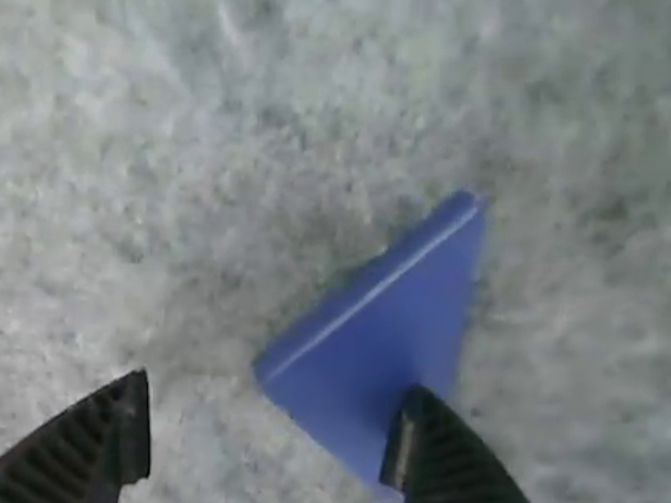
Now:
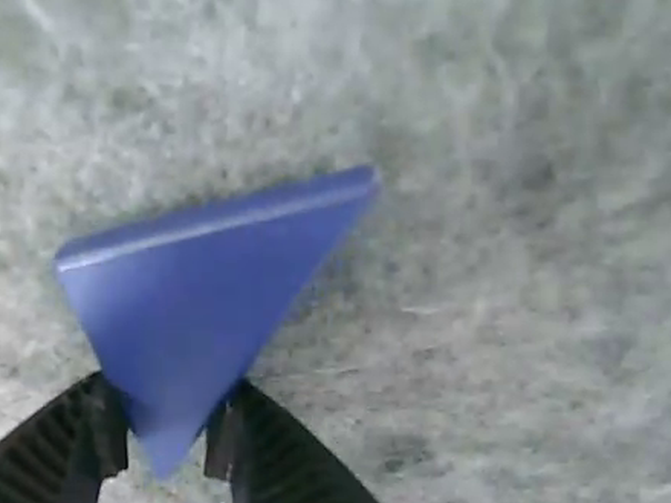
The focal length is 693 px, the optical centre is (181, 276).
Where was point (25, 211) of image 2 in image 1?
[167, 208]
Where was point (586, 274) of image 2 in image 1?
[646, 297]
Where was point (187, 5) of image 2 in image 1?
[338, 40]
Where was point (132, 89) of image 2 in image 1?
[280, 107]
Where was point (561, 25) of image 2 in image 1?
[644, 81]
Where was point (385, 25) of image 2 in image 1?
[504, 69]
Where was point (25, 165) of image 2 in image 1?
[174, 166]
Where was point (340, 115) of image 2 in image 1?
[456, 142]
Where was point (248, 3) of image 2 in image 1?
[393, 41]
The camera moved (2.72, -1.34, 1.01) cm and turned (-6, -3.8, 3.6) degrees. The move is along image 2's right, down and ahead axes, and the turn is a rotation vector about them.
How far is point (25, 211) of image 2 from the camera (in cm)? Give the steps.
Same point in image 1: (167, 208)
Lens distortion: small
Corrected for the turn = (167, 208) rotated by (6, 3.8, -3.6) degrees = (207, 133)
Disparity in x = 207 − 25 = 182 px
Pixels from centre = 207 − 181 = 26 px
Depth = (focal length × move right − pixels from centre × move ahead) ÷ disparity = (693 × 2.72 − 26 × 1.01) ÷ 182 = (1884.96 − 26.26) ÷ 182 = 1858.7 ÷ 182 = 10.2 cm
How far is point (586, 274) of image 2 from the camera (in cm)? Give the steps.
Same point in image 1: (646, 297)
Lens distortion: small
Corrected for the turn = (646, 297) rotated by (6, 3.8, -3.6) degrees = (716, 191)
Disparity in x = 716 − 586 = 130 px
Pixels from centre = 716 − 181 = 535 px
Depth = (focal length × move right − pixels from centre × move ahead) ÷ disparity = (693 × 2.72 − 535 × 1.01) ÷ 130 = (1884.96 − 540.35) ÷ 130 = 1344.61 ÷ 130 = 10.3 cm
